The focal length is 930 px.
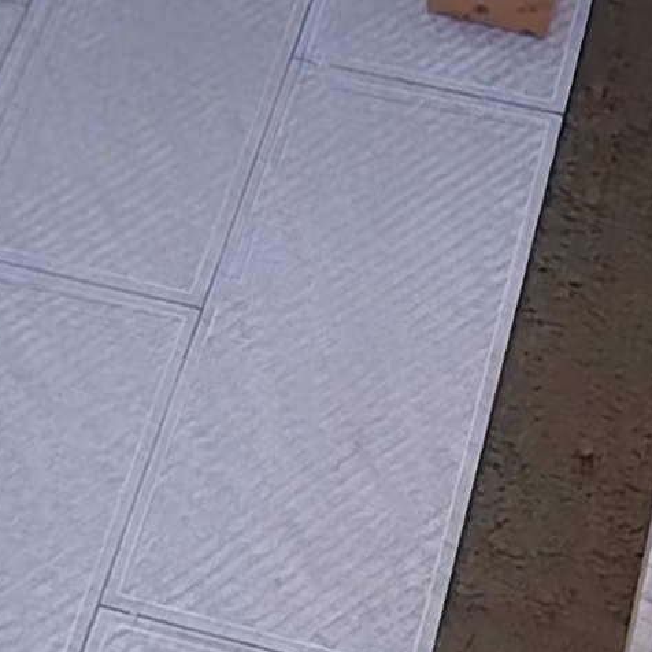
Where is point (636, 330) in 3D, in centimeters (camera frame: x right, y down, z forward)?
(30.6, 0.4, 88.9)

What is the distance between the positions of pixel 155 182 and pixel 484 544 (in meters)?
0.506

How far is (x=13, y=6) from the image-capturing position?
1113 mm

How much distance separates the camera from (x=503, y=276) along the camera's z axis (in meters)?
0.922

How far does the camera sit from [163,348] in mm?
933

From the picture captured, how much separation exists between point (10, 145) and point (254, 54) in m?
0.276

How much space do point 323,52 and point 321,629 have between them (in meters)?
0.612

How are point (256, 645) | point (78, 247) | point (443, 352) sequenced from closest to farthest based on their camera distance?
point (256, 645) → point (443, 352) → point (78, 247)

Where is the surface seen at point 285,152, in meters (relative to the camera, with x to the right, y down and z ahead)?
(-0.039, -0.180, 1.007)

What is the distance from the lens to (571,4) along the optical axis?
103.4 centimetres

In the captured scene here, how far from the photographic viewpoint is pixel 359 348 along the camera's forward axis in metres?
0.916

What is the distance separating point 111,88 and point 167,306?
27.3 cm

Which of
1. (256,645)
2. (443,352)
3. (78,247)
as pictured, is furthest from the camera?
(78,247)

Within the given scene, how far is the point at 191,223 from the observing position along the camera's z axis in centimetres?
98.4

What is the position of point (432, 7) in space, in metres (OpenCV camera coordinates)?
(0.118, -0.344, 1.038)

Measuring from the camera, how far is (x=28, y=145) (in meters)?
1.048

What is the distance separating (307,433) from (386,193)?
0.273 metres

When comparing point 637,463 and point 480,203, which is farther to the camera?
point 480,203

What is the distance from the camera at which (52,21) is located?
1.104 m

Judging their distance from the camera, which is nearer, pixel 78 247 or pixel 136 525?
pixel 136 525

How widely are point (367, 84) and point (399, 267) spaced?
0.713ft

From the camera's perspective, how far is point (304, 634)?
31.73 inches

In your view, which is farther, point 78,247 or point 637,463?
point 78,247
